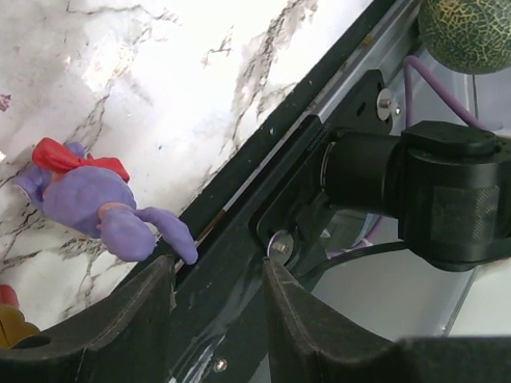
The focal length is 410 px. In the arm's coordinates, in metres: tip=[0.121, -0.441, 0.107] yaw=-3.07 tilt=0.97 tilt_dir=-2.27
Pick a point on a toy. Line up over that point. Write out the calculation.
Toy: pixel (82, 193)
Going straight down, the gripper lands at: (99, 222)
Error right in the image ~ -0.029 m
Error up in the image ~ 0.025 m
Image right, in the arm's axes = (cos(yaw), sin(yaw)) = (cos(-3.07), sin(-3.07)) = (-0.997, -0.072)
Image up, in the arm's axes = (-sin(yaw), cos(yaw)) = (0.072, -0.997)
Move = error right * image right + error up * image up = -0.029 * (-0.997, -0.072) + 0.025 * (0.072, -0.997) = (0.031, -0.023) m
Goal = tip + move = (0.121, -0.441) + (0.031, -0.023) = (0.152, -0.464) m
Length of the move = sqrt(0.031**2 + (-0.023)**2) = 0.039 m
Lined up already (within 0.02 m)? 0.039 >= 0.02, so no
